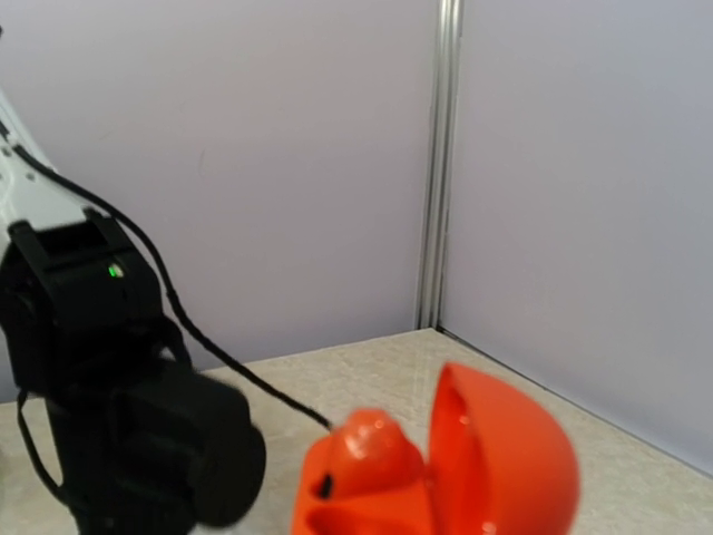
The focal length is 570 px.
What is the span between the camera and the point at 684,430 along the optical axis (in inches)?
24.88

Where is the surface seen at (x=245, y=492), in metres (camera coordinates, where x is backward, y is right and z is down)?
(-0.274, -0.053, 0.113)

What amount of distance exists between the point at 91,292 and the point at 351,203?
0.68 metres

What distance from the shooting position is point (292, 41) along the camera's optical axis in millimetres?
795

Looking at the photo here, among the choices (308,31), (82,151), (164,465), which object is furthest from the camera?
(308,31)

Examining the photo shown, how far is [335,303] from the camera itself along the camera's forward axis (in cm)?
95.2

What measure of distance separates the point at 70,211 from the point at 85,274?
0.05 metres

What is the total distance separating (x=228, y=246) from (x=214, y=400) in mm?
590

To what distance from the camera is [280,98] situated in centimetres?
81.0

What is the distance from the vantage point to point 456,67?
928 millimetres

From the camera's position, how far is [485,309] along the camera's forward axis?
3.084 feet

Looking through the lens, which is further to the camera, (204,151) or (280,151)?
(280,151)

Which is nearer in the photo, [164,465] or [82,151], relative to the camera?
[164,465]

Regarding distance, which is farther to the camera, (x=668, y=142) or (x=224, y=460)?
(x=668, y=142)

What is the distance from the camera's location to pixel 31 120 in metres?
0.64

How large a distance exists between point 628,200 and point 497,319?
1.026 ft

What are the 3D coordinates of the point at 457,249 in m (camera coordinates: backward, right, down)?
(-0.988, 0.187, -0.033)

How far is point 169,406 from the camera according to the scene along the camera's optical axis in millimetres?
249

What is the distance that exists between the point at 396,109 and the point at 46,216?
724 millimetres

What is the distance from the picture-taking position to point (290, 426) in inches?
26.31

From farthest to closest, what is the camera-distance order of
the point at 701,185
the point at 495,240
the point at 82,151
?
1. the point at 495,240
2. the point at 82,151
3. the point at 701,185

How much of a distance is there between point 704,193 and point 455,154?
45.4cm

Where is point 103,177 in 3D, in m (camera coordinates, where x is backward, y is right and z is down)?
(-0.707, -0.326, -0.118)
